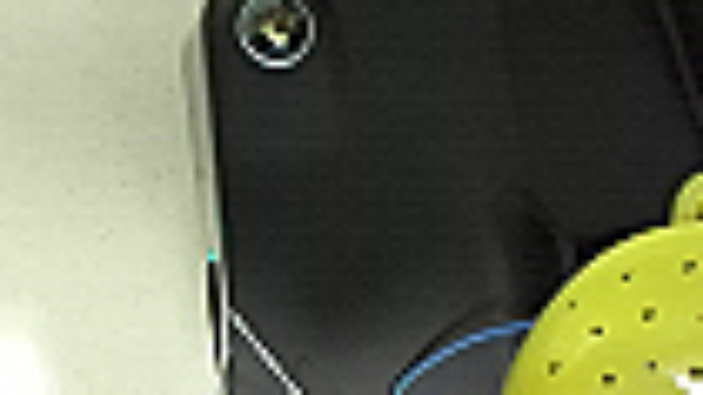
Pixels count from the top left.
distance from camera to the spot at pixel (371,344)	16 inches
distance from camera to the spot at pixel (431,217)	17 inches
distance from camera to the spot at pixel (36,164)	27 inches
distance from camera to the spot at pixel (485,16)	19 inches
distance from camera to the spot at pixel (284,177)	17 inches
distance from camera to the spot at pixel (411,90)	18 inches
